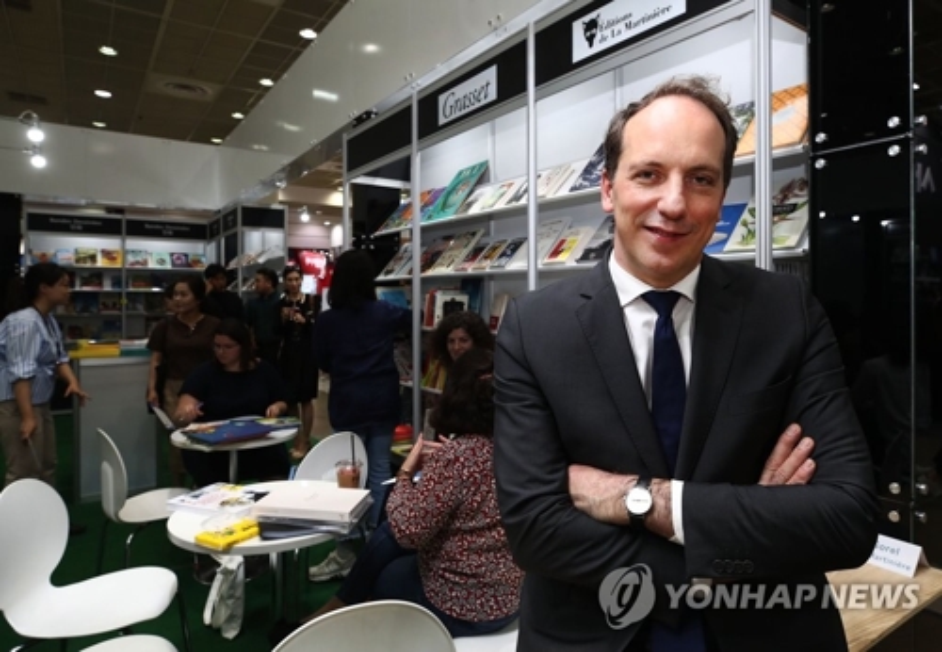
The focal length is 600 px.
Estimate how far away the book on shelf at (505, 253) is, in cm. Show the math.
Edge pixels: (521, 237), (494, 268)
True span ≈ 22.7 cm
Span in the image = √((521 - 494)² + (268 - 237)²) = 41 px
Distance = focal length · true span / span in the image = 600 · 22.7 / 41 = 332.2 cm
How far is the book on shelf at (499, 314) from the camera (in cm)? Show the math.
Edge pixels: (507, 293), (491, 332)
True span ≈ 24.3 cm
Span in the image = √((507 - 491)² + (332 - 293)²) = 42 px
Distance = focal length · true span / span in the image = 600 · 24.3 / 42 = 347.1 cm
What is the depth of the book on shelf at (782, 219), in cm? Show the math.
Edge pixels: (723, 251), (806, 178)
True span ≈ 37.6 cm
Span in the image = √((806 - 723)² + (251 - 178)²) = 111 px
Distance = focal length · true span / span in the image = 600 · 37.6 / 111 = 203.2 cm
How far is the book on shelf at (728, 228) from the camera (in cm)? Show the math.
Edge pixels: (736, 203), (710, 254)
True span ≈ 21.1 cm
Span in the image = √((736 - 710)² + (254 - 203)²) = 57 px
Distance = focal length · true span / span in the image = 600 · 21.1 / 57 = 222.1 cm
